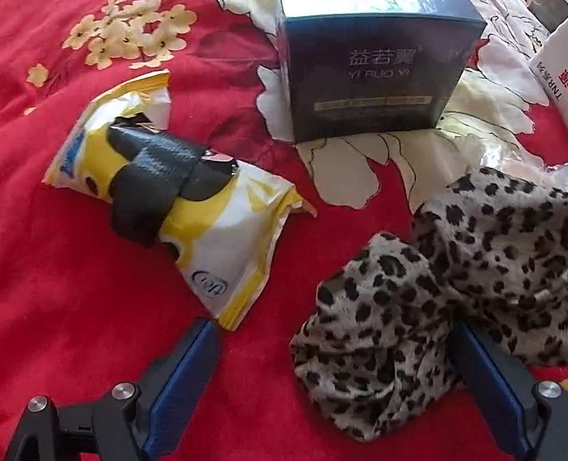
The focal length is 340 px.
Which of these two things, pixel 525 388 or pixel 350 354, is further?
pixel 350 354

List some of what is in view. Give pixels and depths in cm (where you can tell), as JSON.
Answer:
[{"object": "yellow snack bag", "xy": [168, 198], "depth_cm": 10.4}, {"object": "dark blue box", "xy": [375, 50], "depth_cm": 10.4}, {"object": "red flowered blanket", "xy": [42, 263]}, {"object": "leopard-print cloth", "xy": [446, 279], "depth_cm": 9.6}]

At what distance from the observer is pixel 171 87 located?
0.149 meters

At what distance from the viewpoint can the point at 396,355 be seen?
0.102m

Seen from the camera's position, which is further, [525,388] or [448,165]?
[448,165]

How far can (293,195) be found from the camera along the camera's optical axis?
0.123 m

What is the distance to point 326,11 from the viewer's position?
92 millimetres

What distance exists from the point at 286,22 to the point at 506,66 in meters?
0.153

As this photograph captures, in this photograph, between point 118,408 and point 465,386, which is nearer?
point 118,408

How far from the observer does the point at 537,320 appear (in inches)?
3.56

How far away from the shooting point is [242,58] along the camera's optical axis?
16.5cm

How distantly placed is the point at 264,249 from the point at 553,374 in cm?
13.7

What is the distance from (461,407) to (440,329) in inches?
1.46

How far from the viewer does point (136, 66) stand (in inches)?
6.06

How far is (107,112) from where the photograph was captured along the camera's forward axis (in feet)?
0.367

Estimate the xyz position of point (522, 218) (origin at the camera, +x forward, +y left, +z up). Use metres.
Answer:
(0.084, -0.073, 0.004)

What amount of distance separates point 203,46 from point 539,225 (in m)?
0.182

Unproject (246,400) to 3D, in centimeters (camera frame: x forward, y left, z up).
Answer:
(11.0, 1.6, -6.1)
